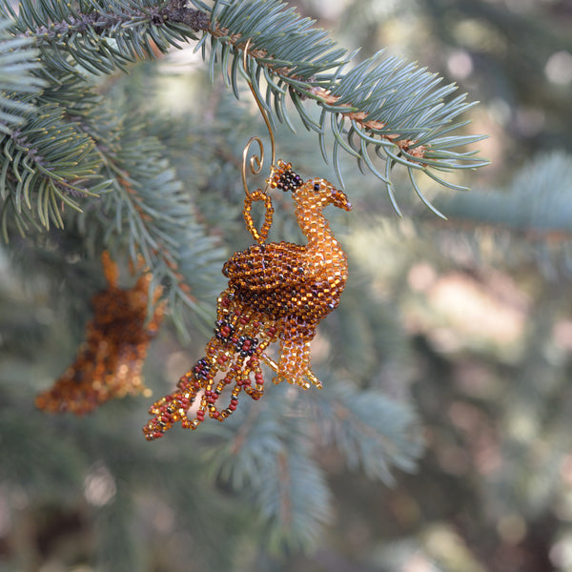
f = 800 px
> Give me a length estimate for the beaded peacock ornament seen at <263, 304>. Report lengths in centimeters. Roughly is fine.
About 8 cm.
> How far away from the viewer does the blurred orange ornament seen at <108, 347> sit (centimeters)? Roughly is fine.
About 31 cm.
